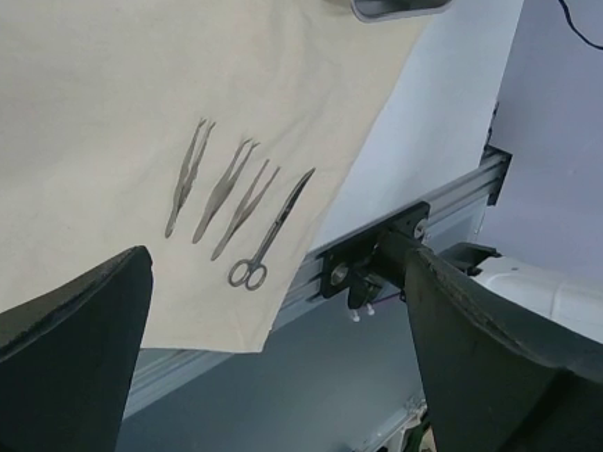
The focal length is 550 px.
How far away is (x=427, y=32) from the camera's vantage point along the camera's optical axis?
1.849ft

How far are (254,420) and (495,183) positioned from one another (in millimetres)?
526

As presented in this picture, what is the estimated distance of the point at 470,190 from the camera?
2.729 feet

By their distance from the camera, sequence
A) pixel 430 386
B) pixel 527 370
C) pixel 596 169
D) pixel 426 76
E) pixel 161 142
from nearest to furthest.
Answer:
pixel 527 370 → pixel 430 386 → pixel 161 142 → pixel 426 76 → pixel 596 169

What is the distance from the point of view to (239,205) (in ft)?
1.57

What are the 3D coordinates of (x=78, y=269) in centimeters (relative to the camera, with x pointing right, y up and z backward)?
(-16.0, -3.1, -39.2)

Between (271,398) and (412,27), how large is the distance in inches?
18.17

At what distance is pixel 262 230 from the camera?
1.704 feet

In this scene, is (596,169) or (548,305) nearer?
(548,305)

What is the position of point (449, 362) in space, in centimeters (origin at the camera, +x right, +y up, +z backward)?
(2.9, -2.7, -10.8)

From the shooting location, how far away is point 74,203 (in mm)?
364

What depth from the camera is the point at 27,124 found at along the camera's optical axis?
0.32 m

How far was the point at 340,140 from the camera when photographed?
1.766 ft

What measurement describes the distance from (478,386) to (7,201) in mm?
322

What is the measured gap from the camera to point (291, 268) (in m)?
0.58

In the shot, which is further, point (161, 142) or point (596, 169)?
point (596, 169)

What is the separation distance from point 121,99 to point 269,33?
0.13 meters

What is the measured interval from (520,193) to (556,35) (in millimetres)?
248

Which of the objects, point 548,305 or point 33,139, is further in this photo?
point 548,305

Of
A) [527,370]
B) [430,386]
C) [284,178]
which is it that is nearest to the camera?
[527,370]

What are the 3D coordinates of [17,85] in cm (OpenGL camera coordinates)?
(-16.2, 8.0, -30.4)

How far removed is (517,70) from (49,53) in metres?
0.70

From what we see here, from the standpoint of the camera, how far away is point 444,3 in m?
0.49
